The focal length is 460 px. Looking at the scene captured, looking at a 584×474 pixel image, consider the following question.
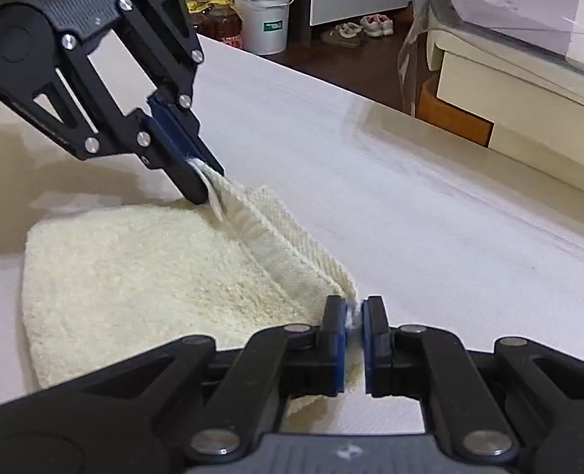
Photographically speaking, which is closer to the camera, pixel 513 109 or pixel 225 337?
pixel 225 337

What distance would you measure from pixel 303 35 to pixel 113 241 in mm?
2282

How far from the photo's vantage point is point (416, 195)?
0.281 meters

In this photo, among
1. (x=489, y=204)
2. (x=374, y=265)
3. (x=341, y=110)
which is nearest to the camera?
(x=374, y=265)

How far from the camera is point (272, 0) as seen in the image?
6.525 ft

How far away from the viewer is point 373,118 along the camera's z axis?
14.11 inches

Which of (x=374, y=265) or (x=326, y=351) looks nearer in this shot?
(x=326, y=351)

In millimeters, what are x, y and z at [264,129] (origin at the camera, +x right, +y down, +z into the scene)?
(-22, -81, 344)

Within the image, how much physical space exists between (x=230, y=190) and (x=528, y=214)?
7.27 inches

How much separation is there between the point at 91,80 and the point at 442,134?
10.17 inches

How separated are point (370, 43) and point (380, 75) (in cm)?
44.9

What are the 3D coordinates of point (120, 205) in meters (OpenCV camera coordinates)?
(-0.103, -0.017, 0.263)

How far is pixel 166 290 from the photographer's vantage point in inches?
7.78

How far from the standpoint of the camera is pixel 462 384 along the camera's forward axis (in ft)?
0.240

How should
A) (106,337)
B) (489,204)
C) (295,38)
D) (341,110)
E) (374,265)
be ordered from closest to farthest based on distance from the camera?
(106,337) → (374,265) → (489,204) → (341,110) → (295,38)

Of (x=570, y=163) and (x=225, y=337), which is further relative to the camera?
(x=570, y=163)

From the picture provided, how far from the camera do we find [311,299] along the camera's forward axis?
186 mm

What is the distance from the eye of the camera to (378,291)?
221mm

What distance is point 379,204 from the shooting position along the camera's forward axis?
0.901ft

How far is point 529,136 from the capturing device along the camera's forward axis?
28.2cm

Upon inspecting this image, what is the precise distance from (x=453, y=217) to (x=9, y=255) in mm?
268

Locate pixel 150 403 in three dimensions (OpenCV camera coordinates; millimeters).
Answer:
(-24, 28, 71)

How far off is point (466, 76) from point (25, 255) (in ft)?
1.017
